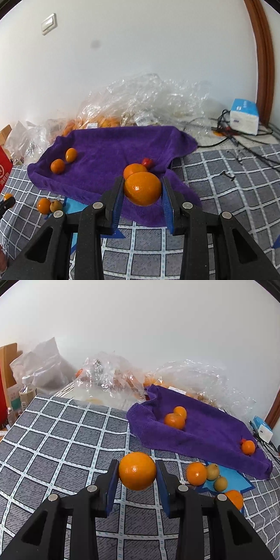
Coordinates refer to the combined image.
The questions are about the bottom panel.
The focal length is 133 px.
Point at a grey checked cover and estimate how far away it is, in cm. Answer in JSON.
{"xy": [53, 442], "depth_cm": 16.7}
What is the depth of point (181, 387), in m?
0.407
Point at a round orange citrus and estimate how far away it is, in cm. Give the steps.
Pixel: (137, 470)
Endpoints: (118, 471), (156, 471)
Size in pixels = 156 - 118 = 38 px
Actual size ≈ 3.1 cm
Depth = focal length * actual size / size in pixels = 133 * 3.1 / 38 = 10.8 cm
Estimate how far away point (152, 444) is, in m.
0.205
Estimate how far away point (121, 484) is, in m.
0.146
